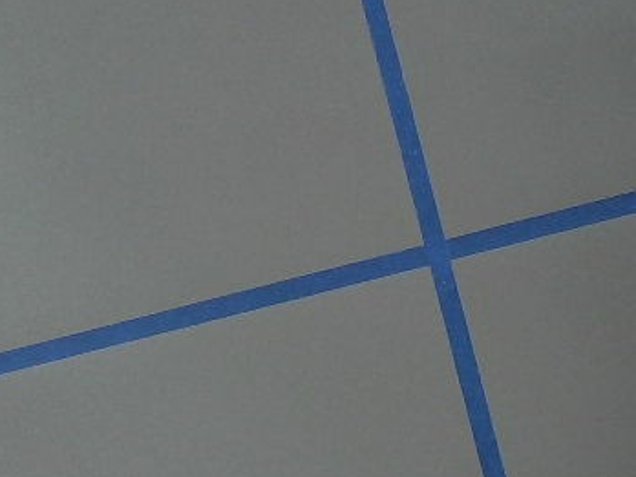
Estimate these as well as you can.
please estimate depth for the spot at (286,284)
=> approx. 15.8in
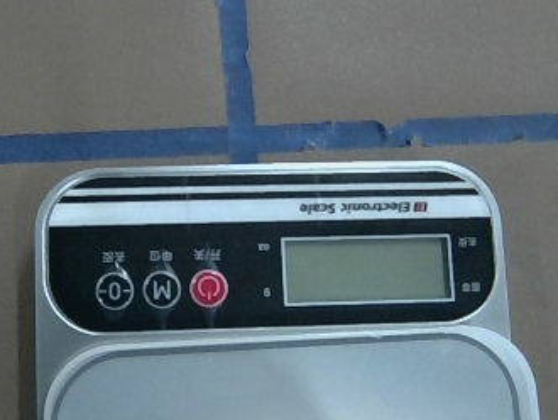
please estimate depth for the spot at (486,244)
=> approx. 10.4in
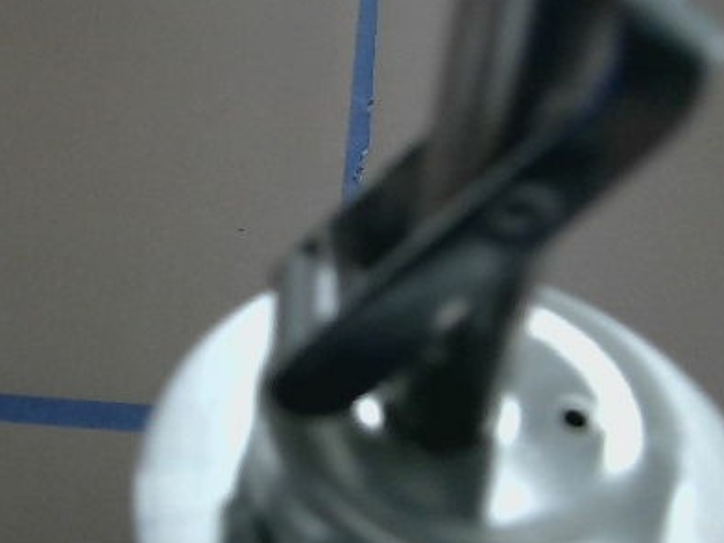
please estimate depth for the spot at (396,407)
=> approx. 7.3in
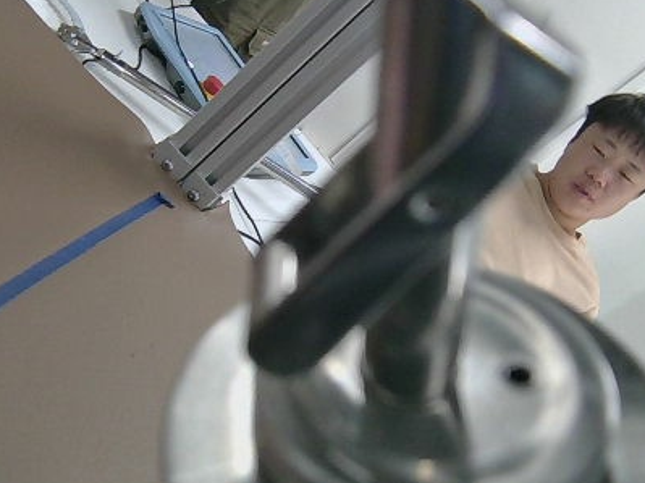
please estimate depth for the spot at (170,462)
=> approx. 5.3in
